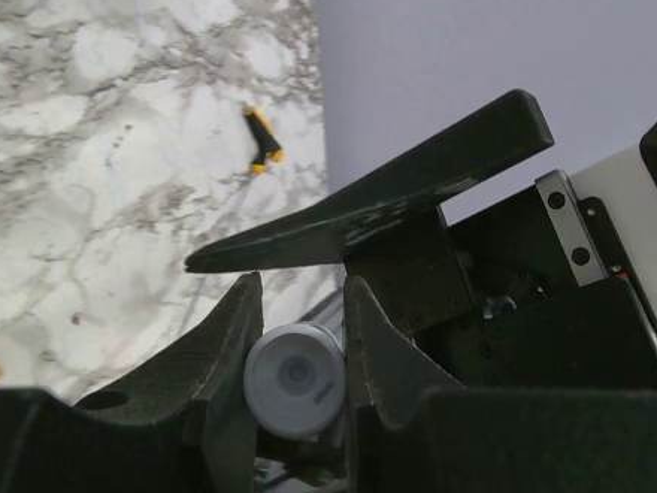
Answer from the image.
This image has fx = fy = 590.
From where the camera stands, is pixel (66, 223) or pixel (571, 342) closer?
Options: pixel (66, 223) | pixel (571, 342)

pixel (571, 342)

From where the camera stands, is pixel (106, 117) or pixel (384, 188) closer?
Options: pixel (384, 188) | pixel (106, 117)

pixel (384, 188)

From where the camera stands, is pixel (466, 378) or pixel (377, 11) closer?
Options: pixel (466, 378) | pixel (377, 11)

pixel (466, 378)

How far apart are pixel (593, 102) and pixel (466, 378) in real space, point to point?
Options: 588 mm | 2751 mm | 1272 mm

588 mm

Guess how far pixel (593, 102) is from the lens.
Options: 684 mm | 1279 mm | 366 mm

684 mm

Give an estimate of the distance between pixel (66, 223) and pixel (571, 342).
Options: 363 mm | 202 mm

363 mm

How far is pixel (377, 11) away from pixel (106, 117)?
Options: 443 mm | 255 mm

443 mm

